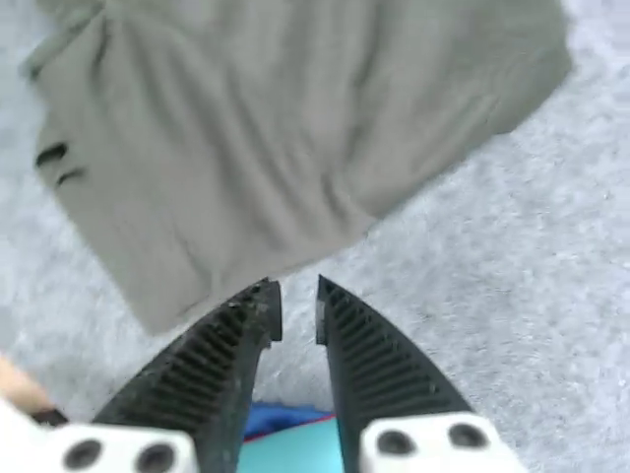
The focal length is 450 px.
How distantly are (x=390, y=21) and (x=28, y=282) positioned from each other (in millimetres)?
191

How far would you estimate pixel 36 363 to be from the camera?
20.7 cm

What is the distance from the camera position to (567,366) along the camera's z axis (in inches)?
10.55

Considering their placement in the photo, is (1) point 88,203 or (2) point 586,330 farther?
(2) point 586,330

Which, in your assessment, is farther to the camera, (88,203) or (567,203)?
(567,203)

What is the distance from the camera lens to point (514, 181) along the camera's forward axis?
222 millimetres

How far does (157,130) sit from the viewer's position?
18.6cm

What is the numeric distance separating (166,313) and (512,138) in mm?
184

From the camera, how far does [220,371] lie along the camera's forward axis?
0.09m

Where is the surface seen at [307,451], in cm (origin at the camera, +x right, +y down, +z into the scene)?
(-0.1, 10.1, 20.6)

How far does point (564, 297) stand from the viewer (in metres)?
0.25

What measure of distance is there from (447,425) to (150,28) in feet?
0.56

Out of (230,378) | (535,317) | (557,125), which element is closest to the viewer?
(230,378)

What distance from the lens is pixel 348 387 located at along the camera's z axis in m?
0.09

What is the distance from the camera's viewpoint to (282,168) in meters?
0.20

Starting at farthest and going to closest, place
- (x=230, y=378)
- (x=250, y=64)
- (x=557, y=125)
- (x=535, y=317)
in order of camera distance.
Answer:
1. (x=535, y=317)
2. (x=557, y=125)
3. (x=250, y=64)
4. (x=230, y=378)

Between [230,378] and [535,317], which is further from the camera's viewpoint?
[535,317]

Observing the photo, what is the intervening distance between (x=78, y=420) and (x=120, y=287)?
0.07 meters

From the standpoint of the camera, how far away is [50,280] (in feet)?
0.65

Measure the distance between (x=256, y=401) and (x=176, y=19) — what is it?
184 mm

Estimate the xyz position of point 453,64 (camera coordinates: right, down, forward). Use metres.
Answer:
(0.064, -0.073, 0.198)

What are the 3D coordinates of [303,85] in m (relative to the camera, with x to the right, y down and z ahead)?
(-0.002, -0.062, 0.190)

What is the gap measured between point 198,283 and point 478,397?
175 mm
